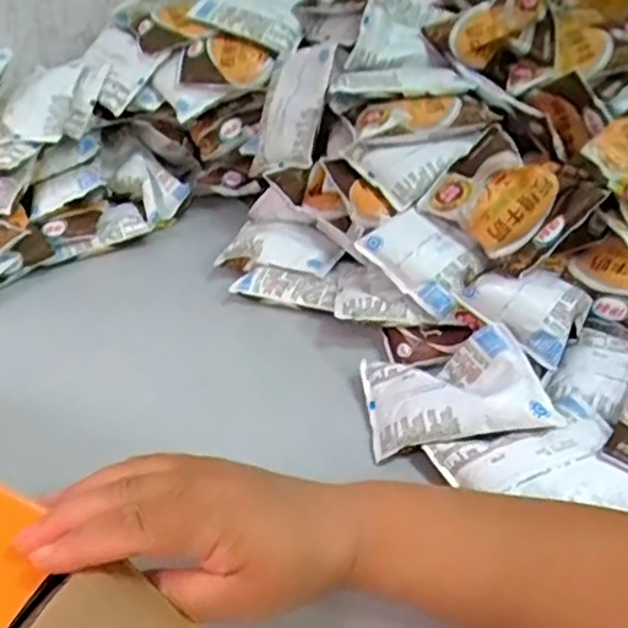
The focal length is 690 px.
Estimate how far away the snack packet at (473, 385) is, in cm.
51.2
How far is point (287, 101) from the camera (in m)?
0.710
